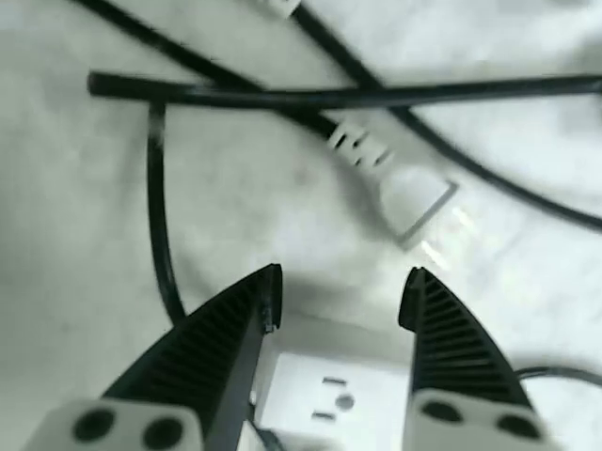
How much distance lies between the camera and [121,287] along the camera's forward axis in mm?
133

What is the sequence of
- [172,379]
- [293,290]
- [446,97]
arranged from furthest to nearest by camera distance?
1. [293,290]
2. [446,97]
3. [172,379]

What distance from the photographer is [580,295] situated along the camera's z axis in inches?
5.42

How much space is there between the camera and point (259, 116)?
0.119 meters

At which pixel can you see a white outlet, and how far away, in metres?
[329, 393], 0.124 metres

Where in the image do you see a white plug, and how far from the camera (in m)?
[409, 197], 0.118 m

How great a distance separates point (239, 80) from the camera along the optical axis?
115 millimetres

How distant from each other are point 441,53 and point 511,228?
0.186 feet

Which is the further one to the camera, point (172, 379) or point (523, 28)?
point (523, 28)

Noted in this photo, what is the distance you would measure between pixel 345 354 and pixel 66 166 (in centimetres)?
9.7

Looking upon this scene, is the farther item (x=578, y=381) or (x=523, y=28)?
(x=578, y=381)

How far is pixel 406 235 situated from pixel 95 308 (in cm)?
9.9

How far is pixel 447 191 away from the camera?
0.394 feet

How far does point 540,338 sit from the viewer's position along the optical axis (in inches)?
5.58

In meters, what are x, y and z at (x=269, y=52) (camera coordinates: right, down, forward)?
(-0.011, -0.047, 0.115)

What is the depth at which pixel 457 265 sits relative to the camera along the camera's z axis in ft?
0.438

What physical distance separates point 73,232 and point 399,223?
0.096 meters

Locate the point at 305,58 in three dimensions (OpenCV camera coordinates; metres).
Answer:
(-0.001, -0.045, 0.115)

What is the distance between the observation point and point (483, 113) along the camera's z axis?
0.121 meters
